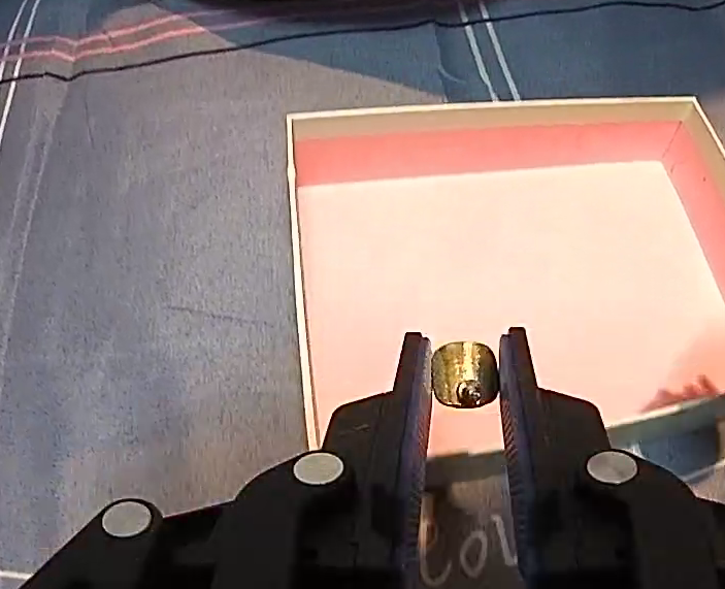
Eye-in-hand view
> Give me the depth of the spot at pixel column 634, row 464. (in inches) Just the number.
3.1
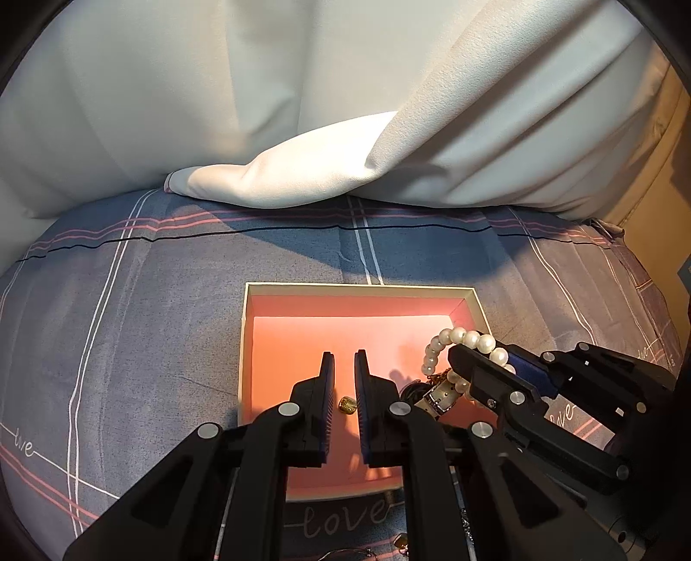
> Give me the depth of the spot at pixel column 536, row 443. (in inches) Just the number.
2.5
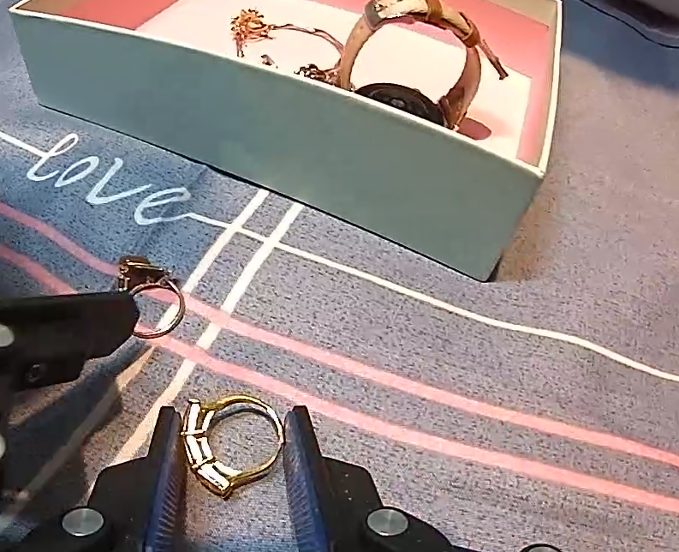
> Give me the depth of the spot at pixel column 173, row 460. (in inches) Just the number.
3.8
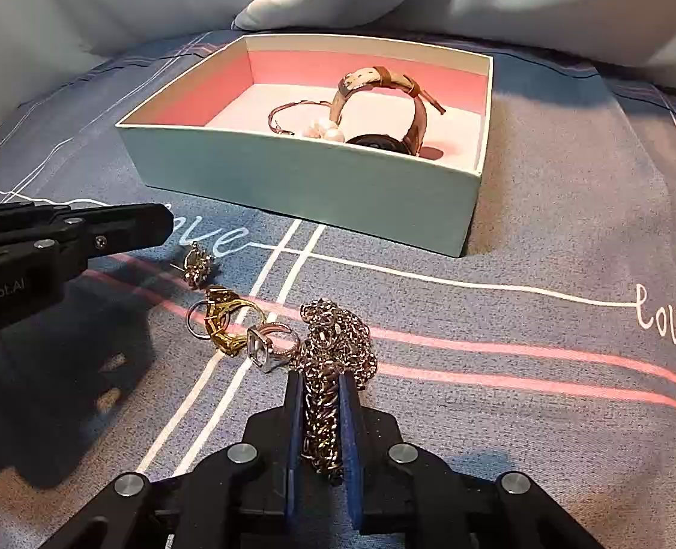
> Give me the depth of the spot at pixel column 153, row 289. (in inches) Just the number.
6.3
